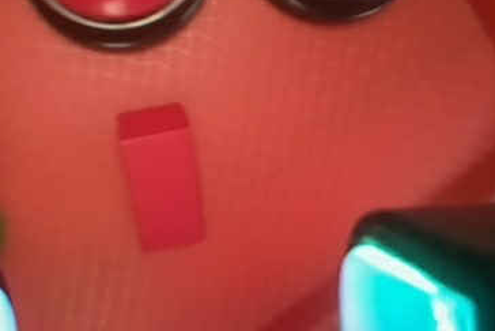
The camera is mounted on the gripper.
### Where along the depth axis is the wedge at <161, 173>, counting from the camera?
1. 33.0 cm
2. 19.3 cm
2

### In the real world, how long is the wedge at <161, 173>?
1. 6.5 cm
2. 51.7 cm
3. 25.8 cm
4. 12.9 cm
1

### Planning a pinch grasp on the wedge at <161, 173>: how wide is it?
3.1 cm

